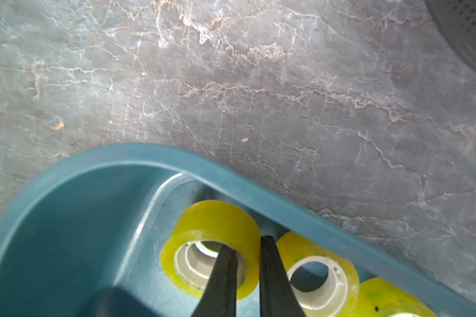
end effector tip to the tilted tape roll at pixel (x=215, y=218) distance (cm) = 2.8
